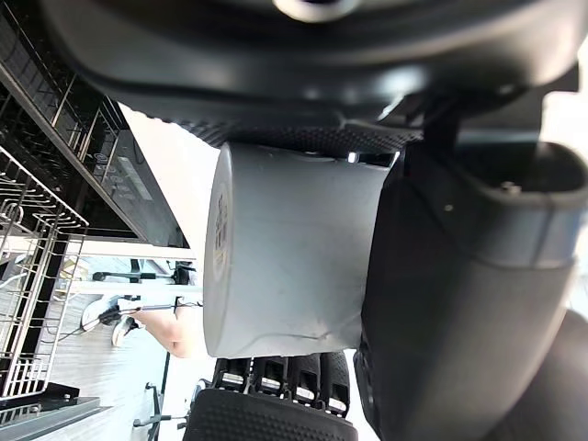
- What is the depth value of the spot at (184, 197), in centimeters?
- Approx. 39.5 cm.
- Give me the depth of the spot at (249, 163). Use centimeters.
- Approx. 7.6 cm.
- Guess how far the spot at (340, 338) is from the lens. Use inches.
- Approx. 3.2 in.
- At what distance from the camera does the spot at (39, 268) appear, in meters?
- Approx. 0.525 m.
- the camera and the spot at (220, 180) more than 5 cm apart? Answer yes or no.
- Yes.
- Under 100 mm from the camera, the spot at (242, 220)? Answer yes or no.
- Yes.
